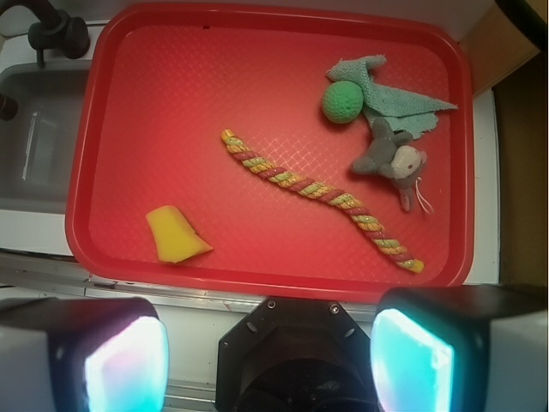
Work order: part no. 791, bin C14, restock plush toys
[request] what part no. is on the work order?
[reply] The part number is 791.
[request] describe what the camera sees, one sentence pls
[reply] A red tray holding a twisted multicolored rope, a yellow piece, a green ball, a teal cloth item and a small gray plush toy, with a sink at the left and the gripper at the bottom.
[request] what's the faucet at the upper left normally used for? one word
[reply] Washing
[request] please estimate depth for the red tray seen at (86, 154)
[meters] No need to be exact.
[reply] around 0.30 m
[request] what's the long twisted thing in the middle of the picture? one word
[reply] Rope
